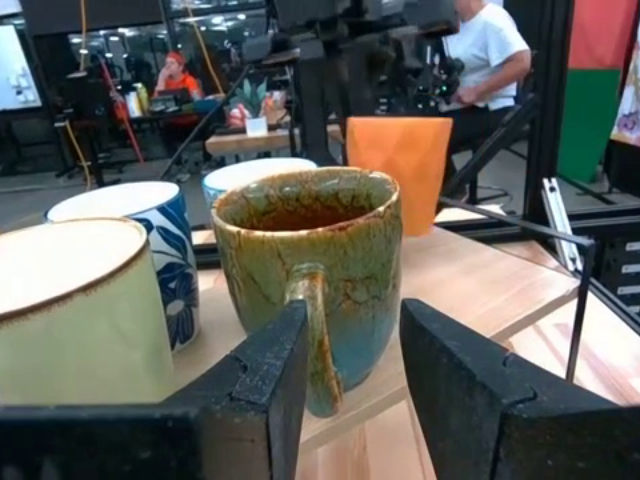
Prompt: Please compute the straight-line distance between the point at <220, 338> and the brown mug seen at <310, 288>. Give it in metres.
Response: 0.166

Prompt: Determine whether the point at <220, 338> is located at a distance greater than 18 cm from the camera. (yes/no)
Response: yes

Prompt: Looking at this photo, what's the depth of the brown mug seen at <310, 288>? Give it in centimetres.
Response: 17.3

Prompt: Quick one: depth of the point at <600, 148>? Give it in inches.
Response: 139.1

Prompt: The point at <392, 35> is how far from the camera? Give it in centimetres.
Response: 35.0

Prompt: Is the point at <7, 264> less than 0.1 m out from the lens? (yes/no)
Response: no

